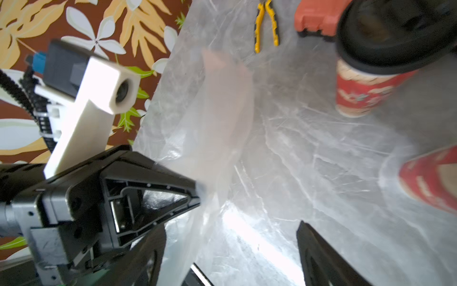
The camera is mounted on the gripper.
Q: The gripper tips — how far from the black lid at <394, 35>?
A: 0.191 m
